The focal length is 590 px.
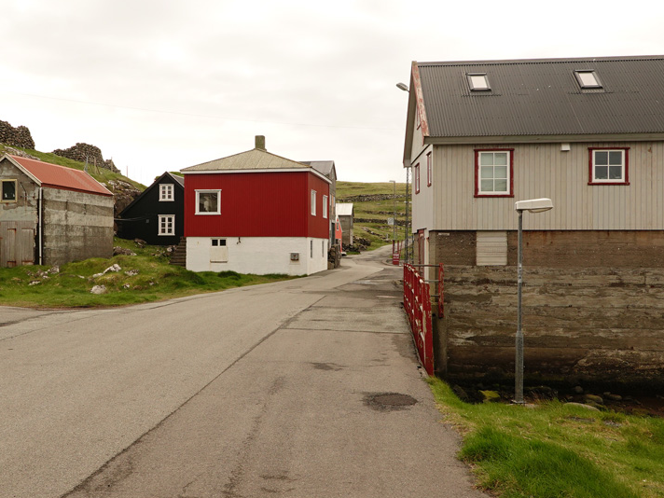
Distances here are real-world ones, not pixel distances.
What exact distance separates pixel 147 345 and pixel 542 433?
27.5ft

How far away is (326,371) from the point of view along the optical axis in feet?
37.8

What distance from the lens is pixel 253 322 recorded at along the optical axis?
17.5m

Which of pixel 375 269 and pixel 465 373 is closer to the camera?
pixel 465 373

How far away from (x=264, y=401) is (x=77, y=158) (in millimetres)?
69040

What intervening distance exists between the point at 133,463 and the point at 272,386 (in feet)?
13.1

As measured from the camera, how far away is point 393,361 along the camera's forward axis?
1284cm

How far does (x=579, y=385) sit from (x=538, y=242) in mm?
4378

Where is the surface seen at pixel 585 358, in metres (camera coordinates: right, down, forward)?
(7.47, 3.26, 18.67)

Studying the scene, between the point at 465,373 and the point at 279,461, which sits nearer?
the point at 279,461

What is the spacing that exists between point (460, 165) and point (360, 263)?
36.8 metres

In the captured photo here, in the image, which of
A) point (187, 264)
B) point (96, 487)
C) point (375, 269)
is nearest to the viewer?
point (96, 487)

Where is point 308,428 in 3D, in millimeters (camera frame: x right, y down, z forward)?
(-336, 2392, 7945)

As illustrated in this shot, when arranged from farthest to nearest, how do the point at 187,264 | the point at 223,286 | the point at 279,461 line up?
the point at 187,264 > the point at 223,286 > the point at 279,461

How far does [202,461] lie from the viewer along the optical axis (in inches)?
256

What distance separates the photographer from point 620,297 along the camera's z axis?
18.6 meters

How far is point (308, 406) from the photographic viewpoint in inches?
356

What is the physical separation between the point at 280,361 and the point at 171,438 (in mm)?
5121

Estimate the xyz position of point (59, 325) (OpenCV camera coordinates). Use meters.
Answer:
(-7.53, 2.13, 15.67)

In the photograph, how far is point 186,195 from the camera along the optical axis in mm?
36541

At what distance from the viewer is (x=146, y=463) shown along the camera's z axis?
20.7 feet

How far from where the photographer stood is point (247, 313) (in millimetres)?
19371

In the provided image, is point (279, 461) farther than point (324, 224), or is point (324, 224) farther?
point (324, 224)
